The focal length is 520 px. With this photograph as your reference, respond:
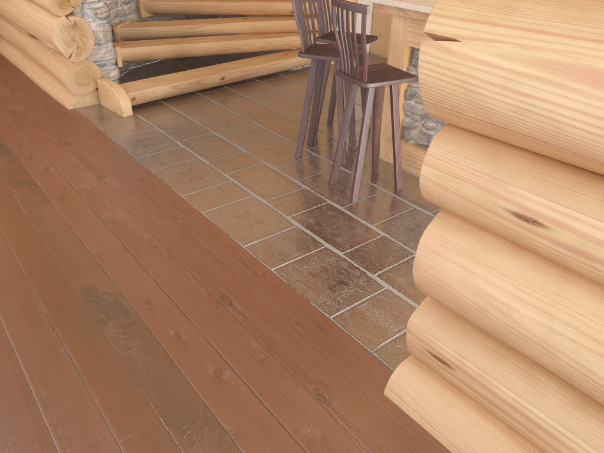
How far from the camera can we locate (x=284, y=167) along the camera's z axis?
166 inches

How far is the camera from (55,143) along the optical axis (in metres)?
4.57

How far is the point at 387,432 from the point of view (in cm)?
212

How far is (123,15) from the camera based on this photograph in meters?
6.28

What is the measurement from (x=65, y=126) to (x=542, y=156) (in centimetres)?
449

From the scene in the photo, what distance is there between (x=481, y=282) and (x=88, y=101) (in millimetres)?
4819

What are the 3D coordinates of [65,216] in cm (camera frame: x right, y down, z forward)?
(-159, -7, 352)

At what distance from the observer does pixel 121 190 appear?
385 cm

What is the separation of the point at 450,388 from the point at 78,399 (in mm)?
1566

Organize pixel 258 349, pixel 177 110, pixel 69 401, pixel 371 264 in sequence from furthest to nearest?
pixel 177 110, pixel 371 264, pixel 258 349, pixel 69 401

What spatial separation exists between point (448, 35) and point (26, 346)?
7.50 feet

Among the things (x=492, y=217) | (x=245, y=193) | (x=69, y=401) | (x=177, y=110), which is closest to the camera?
(x=492, y=217)

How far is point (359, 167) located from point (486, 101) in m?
2.14

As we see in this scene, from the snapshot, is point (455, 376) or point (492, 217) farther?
point (455, 376)

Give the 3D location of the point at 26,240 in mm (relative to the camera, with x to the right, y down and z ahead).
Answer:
(-1717, 86, 3263)

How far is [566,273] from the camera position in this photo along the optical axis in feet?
5.23

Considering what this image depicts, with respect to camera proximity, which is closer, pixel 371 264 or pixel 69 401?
pixel 69 401

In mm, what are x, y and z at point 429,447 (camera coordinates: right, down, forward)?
(501, 871, 2061)

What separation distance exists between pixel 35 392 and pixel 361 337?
4.88ft

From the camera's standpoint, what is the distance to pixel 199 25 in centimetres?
624

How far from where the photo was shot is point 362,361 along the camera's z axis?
8.02 feet

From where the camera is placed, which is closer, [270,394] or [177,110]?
[270,394]

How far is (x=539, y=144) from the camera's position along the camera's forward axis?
4.87 feet
